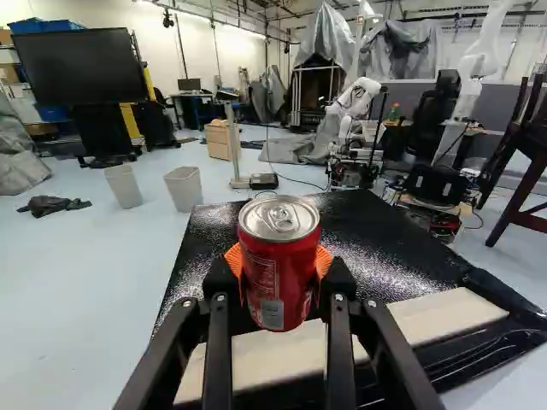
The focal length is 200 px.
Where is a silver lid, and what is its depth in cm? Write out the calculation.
Position in the image: (279, 218)
Edges: (238, 218), (319, 218)
Size in pixels = 319 - 238 = 81 px
Actual size ≈ 5.3 cm
Distance = focal length × actual size / size in pixels = 200 × 5.3 / 81 = 13.1 cm
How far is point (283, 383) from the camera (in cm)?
19.7
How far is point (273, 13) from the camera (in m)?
6.260
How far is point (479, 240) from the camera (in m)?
1.638
